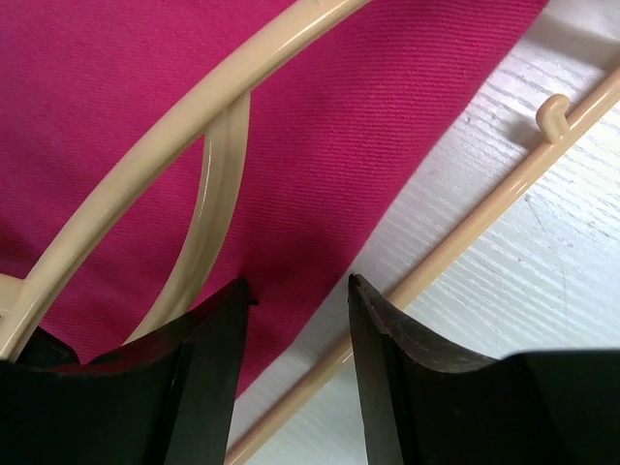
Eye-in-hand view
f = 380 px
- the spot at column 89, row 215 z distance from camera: 8.1 cm
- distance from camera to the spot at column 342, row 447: 16.0 cm
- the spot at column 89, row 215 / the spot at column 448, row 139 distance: 11.5 cm
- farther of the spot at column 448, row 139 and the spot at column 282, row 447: The spot at column 282, row 447
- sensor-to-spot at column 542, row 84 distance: 12.7 cm
